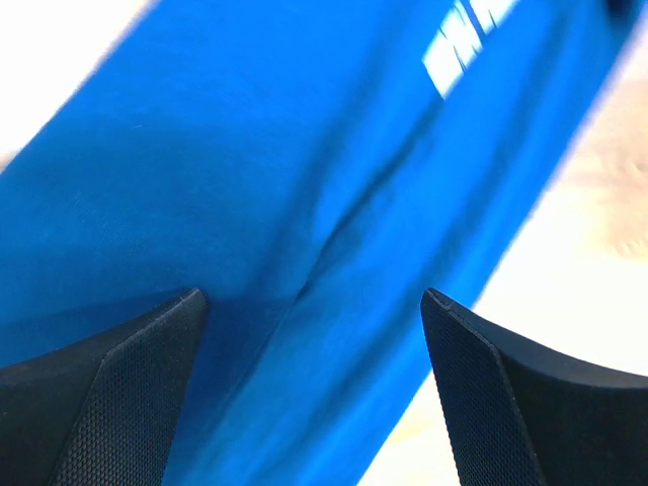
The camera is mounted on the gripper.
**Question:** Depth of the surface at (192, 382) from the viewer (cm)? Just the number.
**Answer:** 15.6

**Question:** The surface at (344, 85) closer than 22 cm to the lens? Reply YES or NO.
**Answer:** YES

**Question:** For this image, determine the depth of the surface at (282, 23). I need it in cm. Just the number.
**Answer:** 14.8

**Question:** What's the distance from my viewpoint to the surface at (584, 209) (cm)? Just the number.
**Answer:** 29.1

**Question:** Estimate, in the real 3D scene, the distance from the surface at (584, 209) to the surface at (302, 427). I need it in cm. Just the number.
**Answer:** 25.6

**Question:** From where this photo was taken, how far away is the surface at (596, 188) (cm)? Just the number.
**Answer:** 29.5

